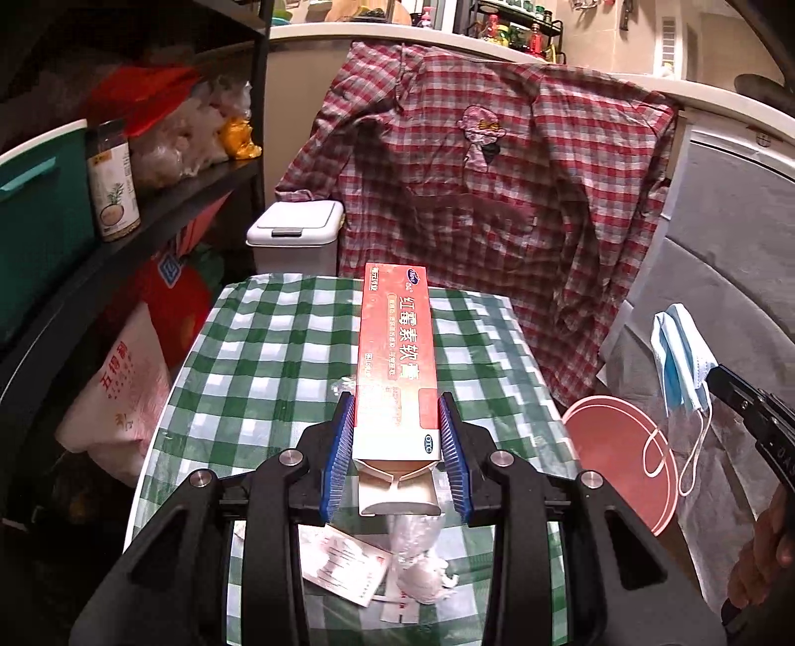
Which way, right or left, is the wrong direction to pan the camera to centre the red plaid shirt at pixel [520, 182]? left
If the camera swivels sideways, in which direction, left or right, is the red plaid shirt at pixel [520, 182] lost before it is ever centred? left
